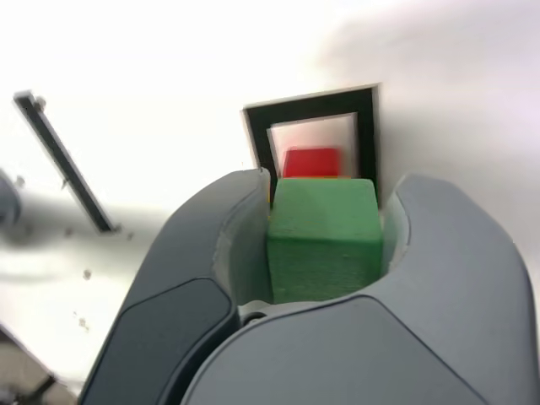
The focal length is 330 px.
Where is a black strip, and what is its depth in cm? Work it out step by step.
Position in the image: (25, 100)
Edge pixels: (20, 93), (107, 231)
Size in the image = sqrt((107 - 20)^2 + (231 - 93)^2) = 163 px
Physical size ≈ 14.7 cm
Distance from the camera = focal length * physical size / size in the image = 330 * 14.7 / 163 = 29.8 cm
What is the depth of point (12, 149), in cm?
30.3
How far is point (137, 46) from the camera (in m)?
0.232
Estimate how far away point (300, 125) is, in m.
0.247
